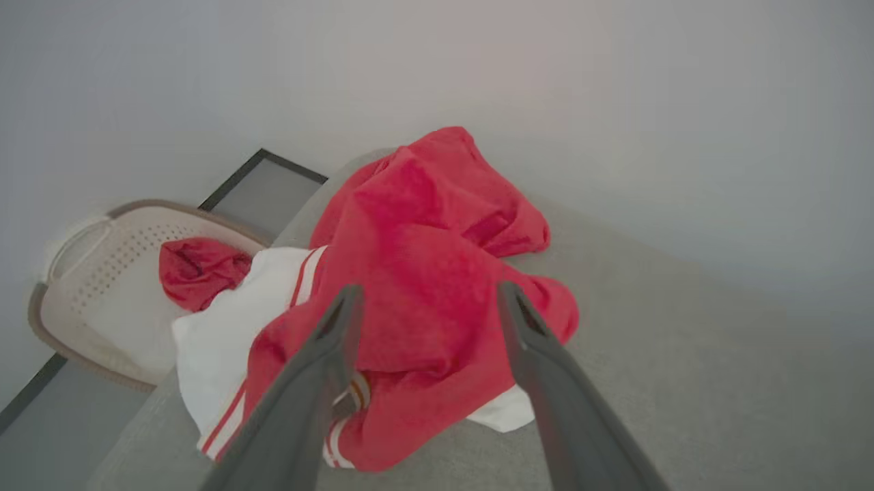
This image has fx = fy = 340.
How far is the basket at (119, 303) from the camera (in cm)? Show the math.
Physical size ~ 26.6 cm
Opposite edges: (75, 360), (193, 209)
Apparent size = sqrt((193 - 75)**2 + (360 - 209)**2) = 192 px
Depth = focal length * physical size / apparent size = 340 * 26.6 / 192 = 47.1 cm
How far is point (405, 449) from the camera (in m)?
0.19
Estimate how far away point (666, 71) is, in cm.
34.3
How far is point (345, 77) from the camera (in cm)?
50.8
